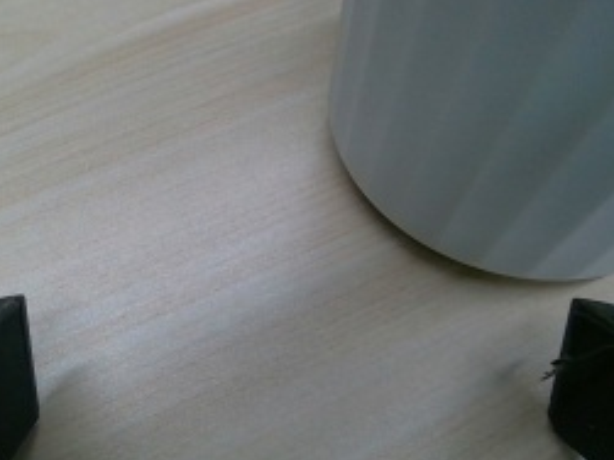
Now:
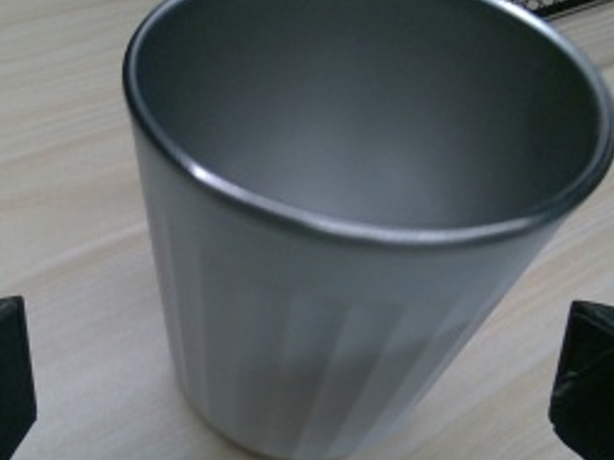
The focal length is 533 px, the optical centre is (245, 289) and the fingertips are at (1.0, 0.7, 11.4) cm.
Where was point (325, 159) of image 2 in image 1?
out of view
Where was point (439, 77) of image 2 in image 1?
out of view
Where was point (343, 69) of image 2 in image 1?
out of view
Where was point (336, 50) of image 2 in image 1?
out of view
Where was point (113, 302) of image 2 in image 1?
[234, 76]
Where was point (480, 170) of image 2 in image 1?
out of view
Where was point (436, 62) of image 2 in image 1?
out of view
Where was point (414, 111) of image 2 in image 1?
out of view
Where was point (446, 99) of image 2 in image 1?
out of view
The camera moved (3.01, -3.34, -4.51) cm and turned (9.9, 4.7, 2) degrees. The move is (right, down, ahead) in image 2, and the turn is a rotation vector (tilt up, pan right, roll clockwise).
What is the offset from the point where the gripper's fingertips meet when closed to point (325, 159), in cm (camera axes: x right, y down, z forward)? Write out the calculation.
Same point in image 1: out of view, so can't triangulate
Depth ≈ 14.4 cm
Right of the camera = (x − centre x) × depth / focal length = (325 − 245) × 14.4 / 533 = 2.2 cm
Down from the camera = (y − centre y) × depth / focal length = (159 − 289) × 14.4 / 533 = -3.5 cm
Offset = (right, down, depth) − fingertips = (2.2, -3.5, 14.4) − (1.0, 0.7, 11.4) = (1.2, -4.2, 3.0) cm
Would the fingertips close on that exact spot? no
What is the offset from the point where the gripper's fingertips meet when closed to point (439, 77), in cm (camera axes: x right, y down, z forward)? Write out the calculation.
Same point in image 1: out of view, so can't triangulate
Depth ≈ 12.1 cm
Right of the camera = (x − centre x) × depth / focal length = (439 − 245) × 12.1 / 533 = 4.4 cm
Down from the camera = (y − centre y) × depth / focal length = (77 − 289) × 12.1 / 533 = -4.8 cm
Offset = (right, down, depth) − fingertips = (4.4, -4.8, 12.1) − (1.0, 0.7, 11.4) = (3.4, -5.5, 0.7) cm
Would the fingertips close on that exact spot? no
